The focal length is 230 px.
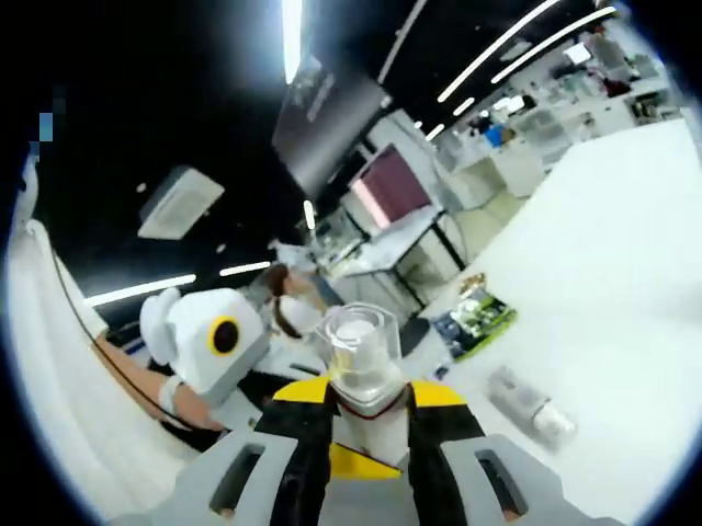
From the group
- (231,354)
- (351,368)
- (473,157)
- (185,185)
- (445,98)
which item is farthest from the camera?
(445,98)

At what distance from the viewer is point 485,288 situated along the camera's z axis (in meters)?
0.399

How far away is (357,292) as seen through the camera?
1.819 meters

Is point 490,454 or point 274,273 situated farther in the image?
point 274,273

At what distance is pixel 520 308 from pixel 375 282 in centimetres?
155.8

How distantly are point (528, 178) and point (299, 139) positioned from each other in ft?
7.956

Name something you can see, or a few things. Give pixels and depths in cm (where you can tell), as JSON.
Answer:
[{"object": "green packet", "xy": [477, 313], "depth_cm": 35.3}, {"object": "clear cap", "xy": [362, 349]}]

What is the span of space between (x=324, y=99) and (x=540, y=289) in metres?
0.699

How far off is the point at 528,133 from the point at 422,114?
134.42 inches

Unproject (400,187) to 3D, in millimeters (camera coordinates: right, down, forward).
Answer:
(107, -264, 667)

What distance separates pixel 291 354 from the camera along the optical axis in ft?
0.570

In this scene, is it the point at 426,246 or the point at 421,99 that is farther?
the point at 421,99

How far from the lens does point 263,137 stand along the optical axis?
233.8 centimetres

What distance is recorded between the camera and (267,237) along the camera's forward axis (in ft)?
13.599

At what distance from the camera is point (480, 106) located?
3.112 m

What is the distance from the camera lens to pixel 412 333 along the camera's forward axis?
1.410 ft

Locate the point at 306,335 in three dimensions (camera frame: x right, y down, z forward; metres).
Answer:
(-0.365, 0.380, 1.376)

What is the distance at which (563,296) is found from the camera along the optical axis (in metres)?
0.233
